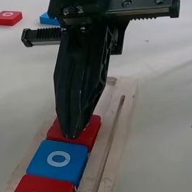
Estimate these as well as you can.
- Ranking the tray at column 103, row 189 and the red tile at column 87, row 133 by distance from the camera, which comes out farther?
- the red tile
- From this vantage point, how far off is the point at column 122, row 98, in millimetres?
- 231 millimetres
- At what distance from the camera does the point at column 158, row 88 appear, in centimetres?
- 26.4 centimetres
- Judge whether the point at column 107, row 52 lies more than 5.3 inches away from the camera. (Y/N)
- Y
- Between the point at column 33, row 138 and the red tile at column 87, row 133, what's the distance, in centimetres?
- 3.8 centimetres
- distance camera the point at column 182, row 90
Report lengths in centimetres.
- 26.3 centimetres
